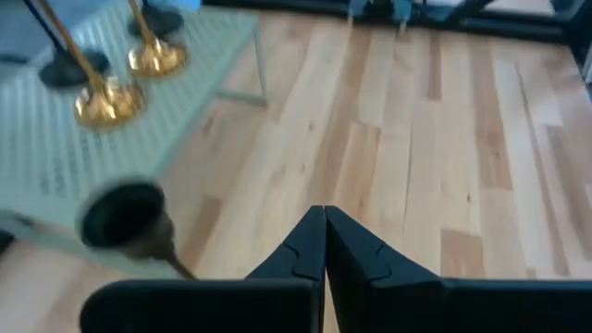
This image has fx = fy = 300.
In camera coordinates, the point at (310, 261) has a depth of 6.6 centimetres.
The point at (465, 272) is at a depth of 33.0 centimetres.
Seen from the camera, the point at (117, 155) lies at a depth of 25.8 centimetres.
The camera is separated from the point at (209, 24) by 38.4 centimetres.
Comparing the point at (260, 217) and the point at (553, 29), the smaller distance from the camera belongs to the point at (260, 217).
